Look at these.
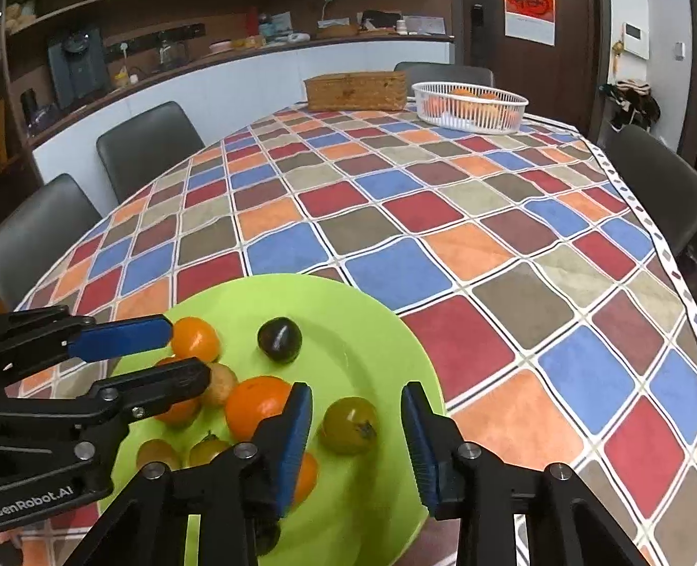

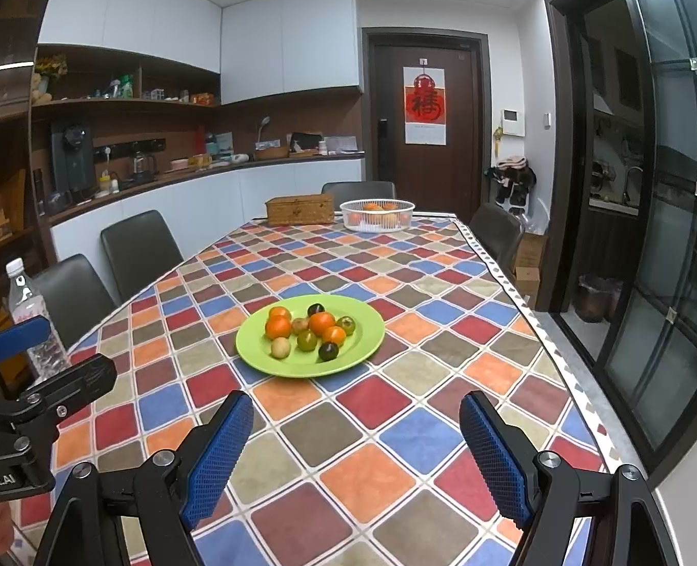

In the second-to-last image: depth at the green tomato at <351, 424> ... 139 mm.
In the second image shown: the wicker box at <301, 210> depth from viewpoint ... 1147 mm.
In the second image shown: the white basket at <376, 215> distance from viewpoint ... 996 mm.
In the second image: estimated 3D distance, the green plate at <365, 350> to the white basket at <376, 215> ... 668 mm.
